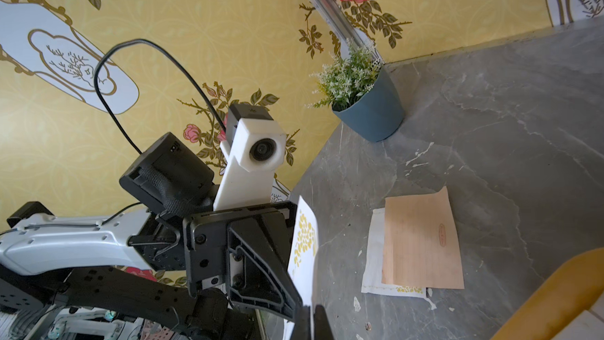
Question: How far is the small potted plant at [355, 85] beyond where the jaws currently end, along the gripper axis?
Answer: 418 mm

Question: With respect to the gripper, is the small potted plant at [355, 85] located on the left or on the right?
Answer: right

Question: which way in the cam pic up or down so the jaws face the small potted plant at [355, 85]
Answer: up

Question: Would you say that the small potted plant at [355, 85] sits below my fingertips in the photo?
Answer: no

